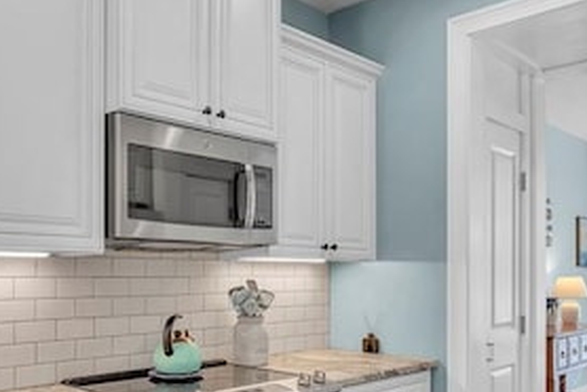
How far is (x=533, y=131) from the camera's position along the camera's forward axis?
3.64 m

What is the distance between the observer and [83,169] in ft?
6.62

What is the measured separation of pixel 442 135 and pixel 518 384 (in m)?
1.43

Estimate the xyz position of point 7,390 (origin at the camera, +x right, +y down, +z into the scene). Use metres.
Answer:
(-1.00, 0.68, 2.04)

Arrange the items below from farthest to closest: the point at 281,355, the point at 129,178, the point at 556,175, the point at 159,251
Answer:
the point at 556,175 → the point at 281,355 → the point at 159,251 → the point at 129,178

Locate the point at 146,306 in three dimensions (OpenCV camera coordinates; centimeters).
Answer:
(-62, 47, 255)

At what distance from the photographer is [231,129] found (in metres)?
2.46

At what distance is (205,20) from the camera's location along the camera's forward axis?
7.89 feet

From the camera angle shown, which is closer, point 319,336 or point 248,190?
point 248,190

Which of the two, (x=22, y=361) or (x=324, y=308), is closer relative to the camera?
(x=22, y=361)

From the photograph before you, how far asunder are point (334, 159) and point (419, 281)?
2.39ft

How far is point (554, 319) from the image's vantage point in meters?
4.90

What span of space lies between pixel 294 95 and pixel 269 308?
1028 mm

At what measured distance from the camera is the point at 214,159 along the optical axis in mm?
2376

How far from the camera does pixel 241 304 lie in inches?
108

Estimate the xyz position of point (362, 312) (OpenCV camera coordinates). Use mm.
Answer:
(358, 630, 3279)

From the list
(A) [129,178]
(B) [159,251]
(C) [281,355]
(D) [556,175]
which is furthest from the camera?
(D) [556,175]

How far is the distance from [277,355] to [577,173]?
502 cm

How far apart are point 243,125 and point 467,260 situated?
124 cm

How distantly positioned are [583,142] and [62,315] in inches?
251

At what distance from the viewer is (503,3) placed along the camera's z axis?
2.95 m

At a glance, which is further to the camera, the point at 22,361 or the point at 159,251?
the point at 159,251

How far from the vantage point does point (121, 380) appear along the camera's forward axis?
7.66ft
